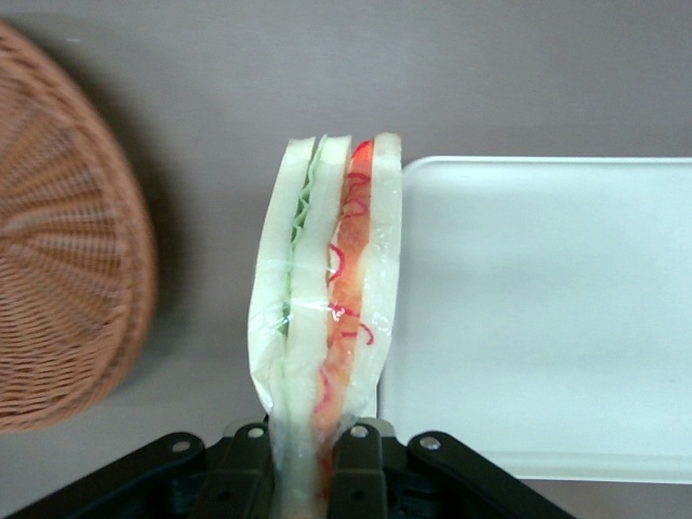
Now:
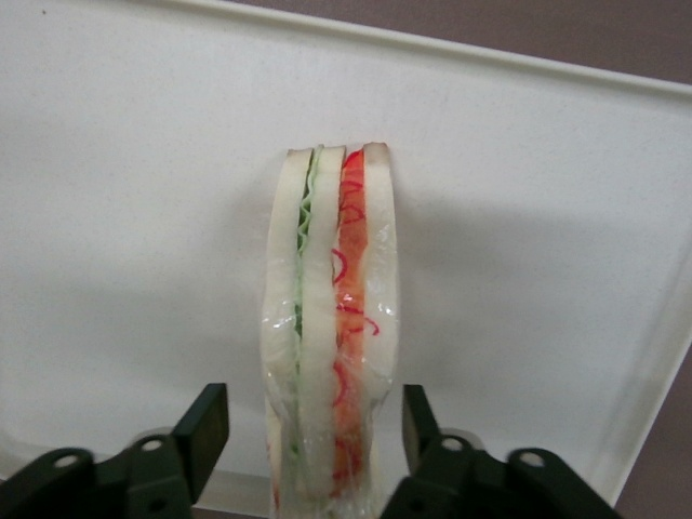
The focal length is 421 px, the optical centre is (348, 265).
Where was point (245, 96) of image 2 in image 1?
[590, 205]
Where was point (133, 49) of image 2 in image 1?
[519, 187]
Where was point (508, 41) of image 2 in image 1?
out of view
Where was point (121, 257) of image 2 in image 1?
[496, 316]
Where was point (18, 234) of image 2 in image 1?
[429, 310]
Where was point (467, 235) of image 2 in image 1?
out of view
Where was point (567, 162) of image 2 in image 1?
out of view
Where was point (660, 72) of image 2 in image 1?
out of view
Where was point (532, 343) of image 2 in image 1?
out of view
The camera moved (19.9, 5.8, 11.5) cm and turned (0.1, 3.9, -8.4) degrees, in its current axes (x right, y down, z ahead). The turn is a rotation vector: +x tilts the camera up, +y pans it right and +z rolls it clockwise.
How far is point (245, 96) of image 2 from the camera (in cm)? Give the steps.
In image 1: (590, 205)
Lens distortion: small
Without the rotation = (590, 205) rotated by (-0.1, -3.9, 8.4) degrees = (559, 241)
Disparity in x = 559 - 245 = 314 px
Pixels from centre = 559 - 348 = 211 px
Depth = (focal length * move right - pixels from centre * move ahead) / disparity = (421 * 19.9 - 211 * 11.5) / 314 = (8377.9 - 2426.5) / 314 = 5951.4 / 314 = 19.0 cm
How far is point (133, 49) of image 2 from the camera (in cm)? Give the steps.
In image 1: (519, 187)
Lens distortion: small
Without the rotation = (519, 187) rotated by (-0.1, -3.9, 8.4) degrees = (496, 213)
Disparity in x = 496 - 133 = 363 px
Pixels from centre = 496 - 348 = 148 px
Depth = (focal length * move right - pixels from centre * move ahead) / disparity = (421 * 19.9 - 148 * 11.5) / 363 = (8377.9 - 1702) / 363 = 6675.9 / 363 = 18.4 cm
